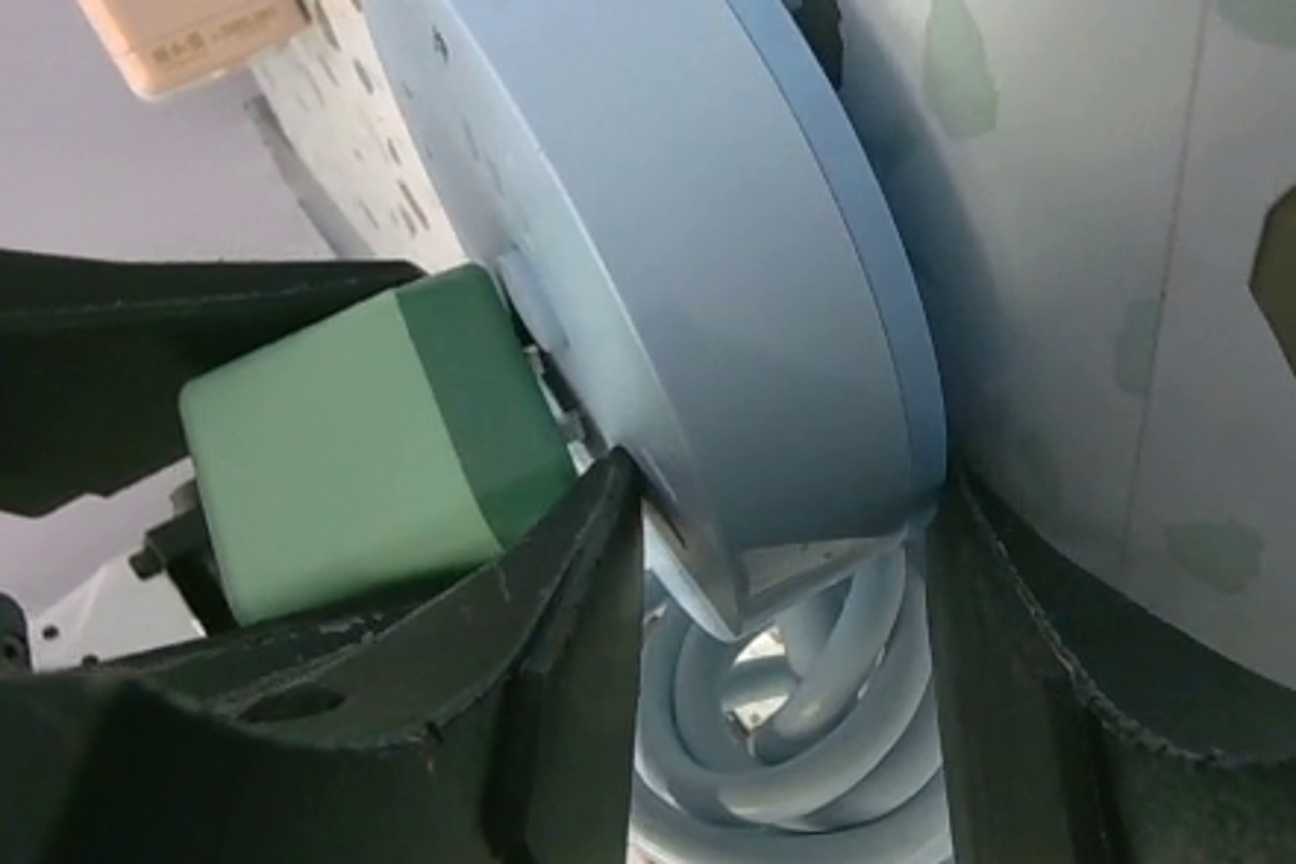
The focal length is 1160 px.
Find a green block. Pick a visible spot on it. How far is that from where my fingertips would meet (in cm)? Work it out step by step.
Where the fingertips would meet: pixel (797, 483), depth ≈ 14.9 cm
Green block: pixel (383, 445), depth ≈ 14.9 cm
Ahead = object depth - fingertip depth = 14.9 - 14.9 = 0.0 cm
Right of the fingertips ≈ -5.3 cm
Down from the fingertips ≈ -0.5 cm
Total distance = sqrt(ahead^2 + right^2 + down^2) = sqrt(0.0^2 + (-5.3)^2 + (-0.5)^2) = 5.3 cm
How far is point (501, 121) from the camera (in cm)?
11.1
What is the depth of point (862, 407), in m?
0.115
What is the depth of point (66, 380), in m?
0.152
